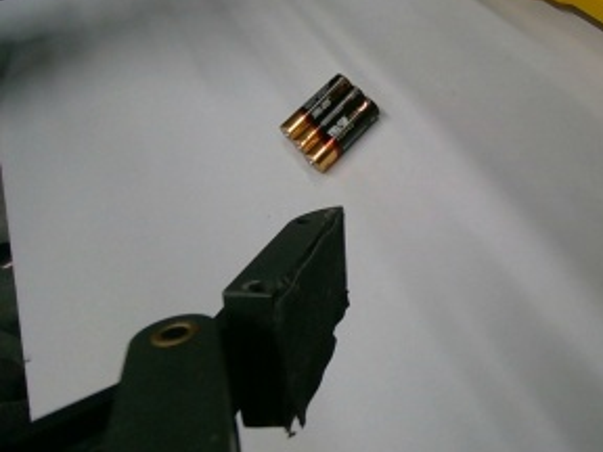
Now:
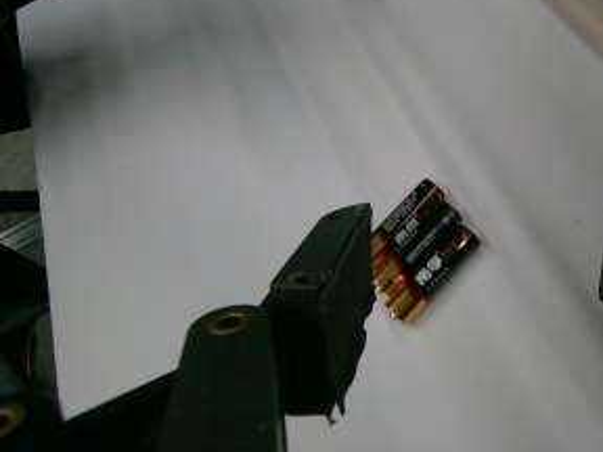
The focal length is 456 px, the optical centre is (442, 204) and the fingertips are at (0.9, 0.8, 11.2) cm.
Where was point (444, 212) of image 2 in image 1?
[350, 91]
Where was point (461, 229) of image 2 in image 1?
[363, 98]
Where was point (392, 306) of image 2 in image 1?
[311, 157]
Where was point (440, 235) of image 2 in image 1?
[347, 106]
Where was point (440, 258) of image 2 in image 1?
[347, 118]
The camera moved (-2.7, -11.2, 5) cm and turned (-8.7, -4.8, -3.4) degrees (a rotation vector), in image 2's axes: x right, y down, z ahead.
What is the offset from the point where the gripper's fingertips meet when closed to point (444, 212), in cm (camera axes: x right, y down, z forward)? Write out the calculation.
Match in image 1: (350, 91)
Lens distortion: small
Without the rotation = (350, 91) rotated by (8.7, 4.8, 3.4) degrees = (395, 12)
Disparity in y = 12 − 212 = -200 px
Pixels from centre = 12 − 204 = -192 px
Depth = (focal length × move down − pixels from centre × move ahead) / disparity = (456 × (-11.2) − (-192) × 5) / (-200) = (-5107.2 − (-960)) / (-200) = -4147.2 / (-200) = 20.7 cm
Right of the camera = (x − centre x) × depth / focal length = (444 − 442) × 20.7 / 456 = 0.1 cm
Down from the camera = (y − centre y) × depth / focal length = (212 − 204) × 20.7 / 456 = 0.4 cm
From the fingertips = (right, down, depth) − fingertips = (0.1, 0.4, 20.7) − (0.9, 0.8, 11.2) = (-0.8, -0.4, 9.5) cm
Would the fingertips close on that exact spot? no
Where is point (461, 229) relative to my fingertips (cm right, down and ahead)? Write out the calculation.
Match in image 1: (363, 98)
Lens distortion: small
Without the rotation = (363, 98) rotated by (8.7, 4.8, 3.4) degrees = (408, 20)
Disparity in y = 20 − 229 = -209 px
Pixels from centre = 20 − 204 = -184 px
Depth = (focal length × move down − pixels from centre × move ahead) / disparity = (456 × (-11.2) − (-184) × 5) / (-209) = (-5107.2 − (-920)) / (-209) = -4187.2 / (-209) = 20.0 cm
Right of the camera = (x − centre x) × depth / focal length = (461 − 442) × 20.0 / 456 = 0.8 cm
Down from the camera = (y − centre y) × depth / focal length = (229 − 204) × 20.0 / 456 = 1.1 cm
From the fingertips = (right, down, depth) − fingertips = (0.8, 1.1, 20.0) − (0.9, 0.8, 11.2) = (-0.1, 0.3, 8.8) cm
Would the fingertips close on that exact spot? no
